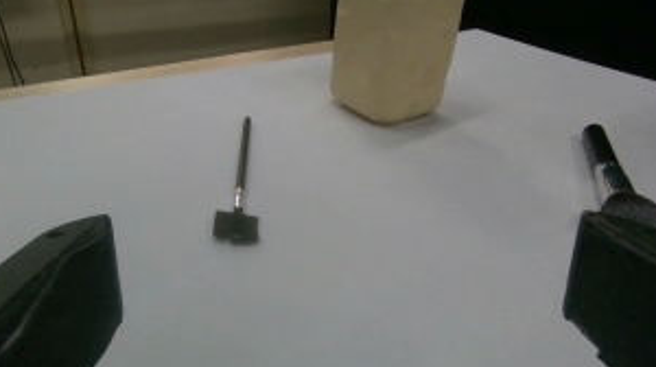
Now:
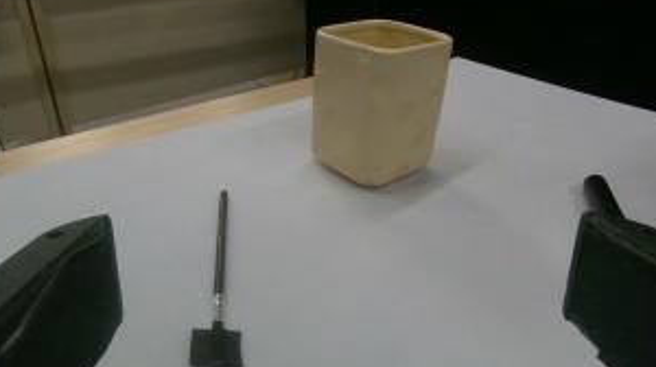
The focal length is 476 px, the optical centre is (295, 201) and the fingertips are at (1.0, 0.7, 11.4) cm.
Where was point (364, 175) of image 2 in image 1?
[377, 112]
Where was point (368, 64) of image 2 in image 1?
[387, 2]
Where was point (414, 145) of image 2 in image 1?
[425, 85]
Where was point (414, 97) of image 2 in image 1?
[428, 36]
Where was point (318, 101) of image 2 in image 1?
[338, 43]
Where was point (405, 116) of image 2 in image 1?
[419, 55]
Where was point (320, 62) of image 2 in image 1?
[342, 4]
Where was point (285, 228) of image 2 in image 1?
[302, 149]
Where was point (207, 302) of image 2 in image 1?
[229, 193]
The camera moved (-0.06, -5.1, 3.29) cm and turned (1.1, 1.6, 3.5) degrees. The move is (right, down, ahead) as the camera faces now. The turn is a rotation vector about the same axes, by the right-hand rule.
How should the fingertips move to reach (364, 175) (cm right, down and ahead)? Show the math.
Match in image 1: (377, 112)
Lens distortion: small
With the camera's turn undone = (377, 112) rotated by (-1.1, -1.6, -3.5) degrees = (358, 117)
Parallax in y = 117 - 175 = -58 px
Pixels from centre = 117 - 201 = -84 px
Depth = (focal length × move down - pixels from centre × move ahead) / parallax = (476 × (-5.1) - (-84) × 3.29) / (-58) = (-2427.6 - (-276.36)) / (-58) = -2151.24 / (-58) = 37.1 cm
Right of the camera = (x - centre x) × depth / focal length = (364 - 295) × 37.1 / 476 = 5.4 cm
Down from the camera = (y - centre y) × depth / focal length = (175 - 201) × 37.1 / 476 = -2.0 cm
Offset = (right, down, depth) - fingertips = (5.4, -2.0, 37.1) - (1.0, 0.7, 11.4) = (4.4, -2.7, 25.7) cm
Between the fingers? no
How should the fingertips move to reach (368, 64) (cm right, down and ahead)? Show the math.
Match in image 1: (387, 2)
Lens distortion: small
With the camera's turn undone = (387, 2) rotated by (-1.1, -1.6, -3.5) degrees = (361, 9)
Parallax in y = 9 - 64 = -55 px
Pixels from centre = 9 - 201 = -192 px
Depth = (focal length × move down - pixels from centre × move ahead) / parallax = (476 × (-5.1) - (-192) × 3.29) / (-55) = (-2427.6 - (-631.68)) / (-55) = -1795.92 / (-55) = 32.7 cm
Right of the camera = (x - centre x) × depth / focal length = (368 - 295) × 32.7 / 476 = 5.0 cm
Down from the camera = (y - centre y) × depth / focal length = (64 - 201) × 32.7 / 476 = -9.4 cm
Offset = (right, down, depth) - fingertips = (5.0, -9.4, 32.7) - (1.0, 0.7, 11.4) = (4.0, -10.1, 21.3) cm
Between the fingers? no
